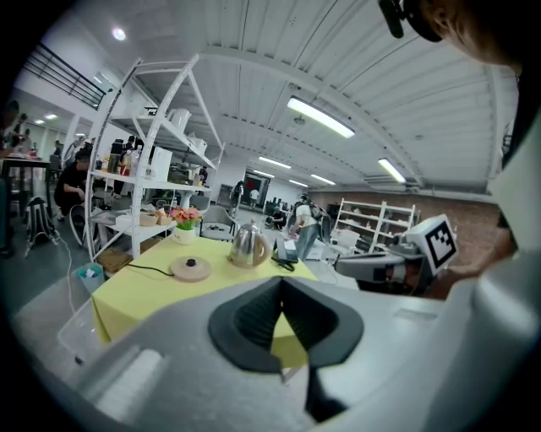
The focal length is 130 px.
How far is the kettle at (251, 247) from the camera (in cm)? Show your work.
Physical size: about 18.3 cm
Edge pixels: (233, 238), (269, 256)
Size in the image = sqrt((269 - 233)^2 + (256 - 238)^2) = 40 px
Depth = focal length * physical size / size in the image = 130 * 18.3 / 40 = 59.5 cm
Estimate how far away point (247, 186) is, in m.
5.436
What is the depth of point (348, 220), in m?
4.672
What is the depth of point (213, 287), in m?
0.372
